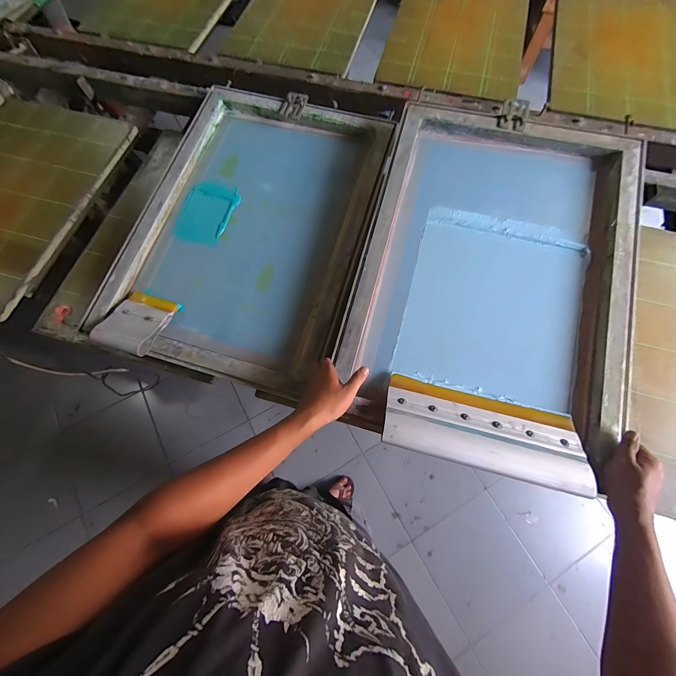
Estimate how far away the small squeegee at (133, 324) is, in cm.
58.2
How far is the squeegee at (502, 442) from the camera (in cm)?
47.2
